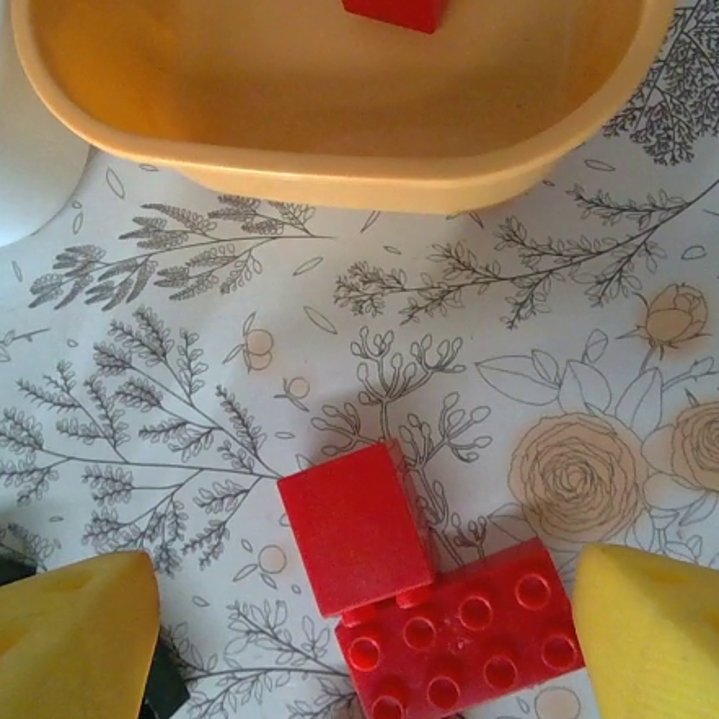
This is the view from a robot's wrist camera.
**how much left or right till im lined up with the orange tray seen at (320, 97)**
Left by 1.3 centimetres

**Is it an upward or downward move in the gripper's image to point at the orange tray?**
Up

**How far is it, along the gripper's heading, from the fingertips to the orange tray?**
15.8 centimetres

